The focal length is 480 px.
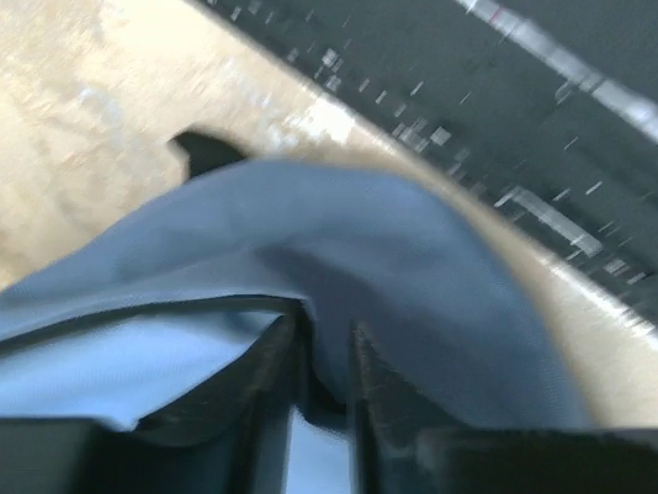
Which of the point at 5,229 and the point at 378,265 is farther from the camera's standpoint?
the point at 5,229

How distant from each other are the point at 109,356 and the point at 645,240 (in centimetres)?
21.8

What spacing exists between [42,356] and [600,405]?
24.8cm

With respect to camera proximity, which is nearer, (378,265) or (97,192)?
(378,265)

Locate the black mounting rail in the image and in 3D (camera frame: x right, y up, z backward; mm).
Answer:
(563, 73), at (91, 68, -182)

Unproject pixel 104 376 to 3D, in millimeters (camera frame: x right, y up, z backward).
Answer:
(-85, -49, -183)

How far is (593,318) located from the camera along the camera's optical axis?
0.704 feet

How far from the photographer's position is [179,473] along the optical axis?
0.039 m

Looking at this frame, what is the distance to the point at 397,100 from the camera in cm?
21.2

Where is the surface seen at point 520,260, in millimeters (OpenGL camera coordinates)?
(89, -6, -218)

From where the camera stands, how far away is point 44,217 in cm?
32.9

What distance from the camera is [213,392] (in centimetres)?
8.9

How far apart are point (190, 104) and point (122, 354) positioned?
0.138m

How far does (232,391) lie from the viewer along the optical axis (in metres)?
0.088

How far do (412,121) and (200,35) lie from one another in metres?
0.115

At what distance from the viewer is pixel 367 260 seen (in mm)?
226

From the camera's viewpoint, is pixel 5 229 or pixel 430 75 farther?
pixel 5 229

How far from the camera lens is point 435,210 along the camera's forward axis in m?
0.222
